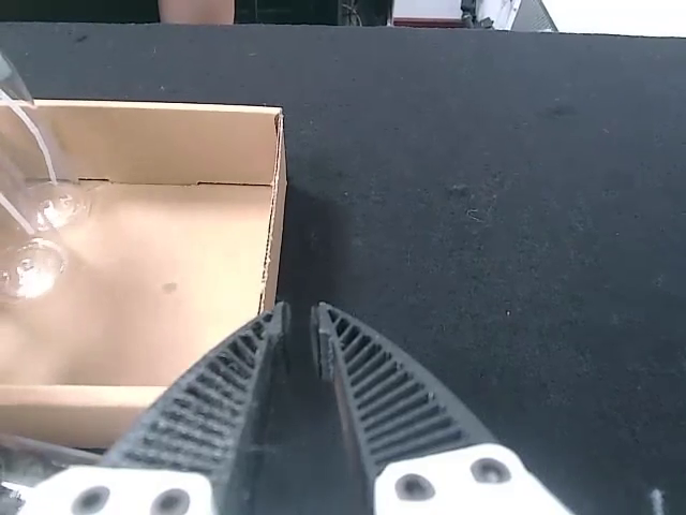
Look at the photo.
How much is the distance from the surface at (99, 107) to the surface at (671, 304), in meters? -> Estimated: 0.287 meters.
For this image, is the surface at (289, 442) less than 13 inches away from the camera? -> yes
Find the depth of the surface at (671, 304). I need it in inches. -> The depth is 9.1 inches.
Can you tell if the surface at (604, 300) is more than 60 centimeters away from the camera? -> no
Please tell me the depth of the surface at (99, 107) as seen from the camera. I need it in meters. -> About 0.232 meters from the camera.
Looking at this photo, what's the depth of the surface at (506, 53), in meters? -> Depth: 0.351 meters.
